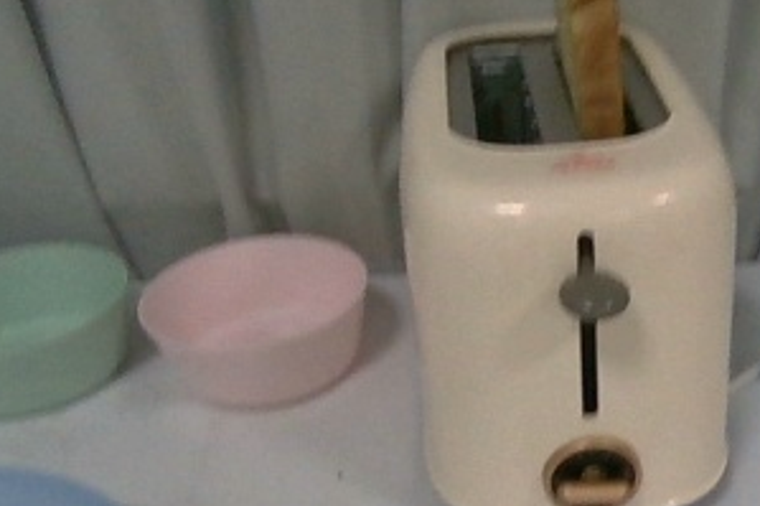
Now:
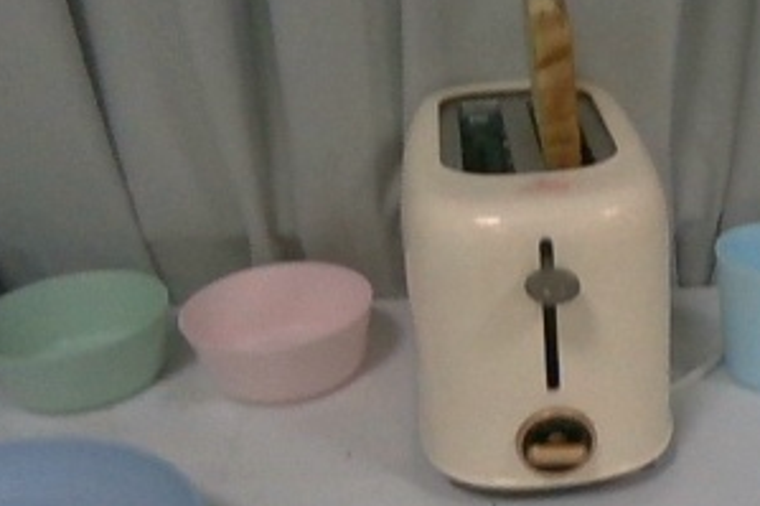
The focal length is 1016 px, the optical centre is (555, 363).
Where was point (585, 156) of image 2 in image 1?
[629, 122]
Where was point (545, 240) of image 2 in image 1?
[584, 236]
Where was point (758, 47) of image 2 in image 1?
out of view
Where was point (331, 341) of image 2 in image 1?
[319, 335]
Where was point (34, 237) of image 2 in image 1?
out of view
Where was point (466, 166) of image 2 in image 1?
[481, 132]
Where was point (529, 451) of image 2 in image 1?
[560, 488]
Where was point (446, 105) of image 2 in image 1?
[454, 52]
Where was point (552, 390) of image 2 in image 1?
[589, 415]
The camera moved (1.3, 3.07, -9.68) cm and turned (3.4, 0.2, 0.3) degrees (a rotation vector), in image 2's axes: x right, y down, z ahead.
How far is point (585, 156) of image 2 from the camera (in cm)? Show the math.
In image 1: (629, 122)
Lens distortion: small
Without the rotation = (629, 122) rotated by (-3.4, -0.2, -0.3) degrees = (623, 185)
Shift in x = 623 - 585 = 38 px
Pixels from centre = 623 - 555 = 68 px
Depth = (focal length * move right - pixels from centre * move ahead) / shift = (1016 * 1.3 - 68 * (-9.68)) / 38 = (1320.8 - (-658.24)) / 38 = 1979.04 / 38 = 52.1 cm
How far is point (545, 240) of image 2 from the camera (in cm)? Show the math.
In image 1: (584, 236)
Lens distortion: small
Without the rotation = (584, 236) rotated by (-3.4, -0.2, -0.3) degrees = (580, 297)
Shift in y = 297 - 240 = 57 px
Pixels from centre = 297 - 363 = -66 px
Depth = (focal length * move down - pixels from centre * move ahead) / shift = (1016 * 3.07 - (-66) * (-9.68)) / 57 = (3119.12 - 638.88) / 57 = 2480.24 / 57 = 43.5 cm
